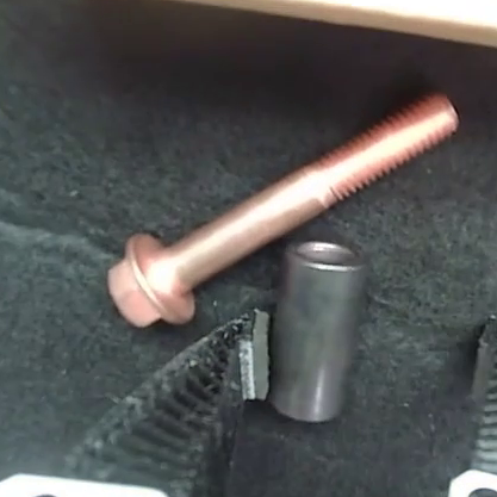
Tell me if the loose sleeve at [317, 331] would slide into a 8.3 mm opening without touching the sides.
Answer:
No.
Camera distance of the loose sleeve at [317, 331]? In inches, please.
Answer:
Depth: 5.0 in.
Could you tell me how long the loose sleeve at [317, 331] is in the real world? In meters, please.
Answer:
0.043 m or so.
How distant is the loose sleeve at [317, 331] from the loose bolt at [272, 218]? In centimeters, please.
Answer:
approx 2.9 cm
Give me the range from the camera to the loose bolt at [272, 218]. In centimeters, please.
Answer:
Close to 12.4 cm.
